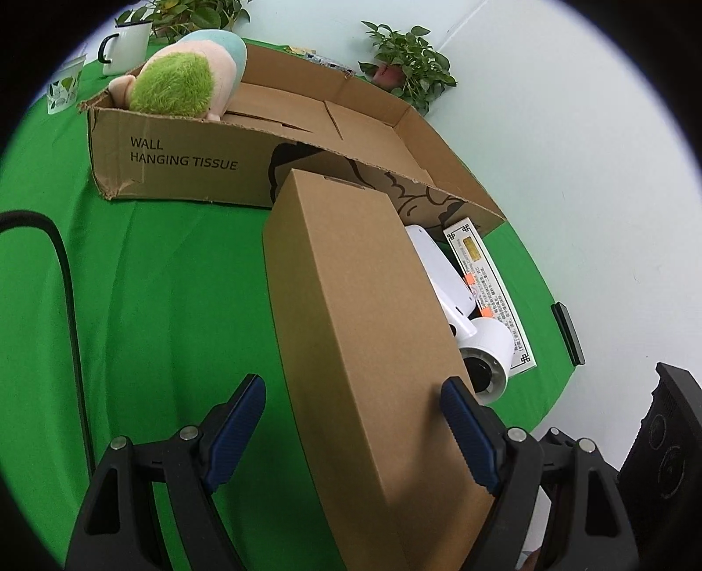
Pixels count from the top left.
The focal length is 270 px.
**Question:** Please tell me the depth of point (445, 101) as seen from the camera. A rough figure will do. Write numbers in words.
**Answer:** Thirty-three inches.

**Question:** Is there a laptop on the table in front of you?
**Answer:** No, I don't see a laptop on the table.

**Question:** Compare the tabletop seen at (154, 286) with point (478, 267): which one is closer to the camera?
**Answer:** The tabletop seen at (154, 286).

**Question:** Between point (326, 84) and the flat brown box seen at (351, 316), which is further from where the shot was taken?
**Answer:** Point (326, 84).

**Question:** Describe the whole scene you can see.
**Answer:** A long closed cardboard box lies on a green-covered table between the two jaws of my gripper. Behind it is a shallow open cardboard box with a plush-looking toy at its left end, and some white objects sit to the right of the closed box. Leafy plants and a white mug are at the back, near a pale wall.

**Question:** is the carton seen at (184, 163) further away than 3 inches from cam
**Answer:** Yep.

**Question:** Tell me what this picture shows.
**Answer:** It shows my gripper's jaws on either side of a long brown cardboard box on a green surface, with an open cardboard tray, white items and potted greenery beyond it.

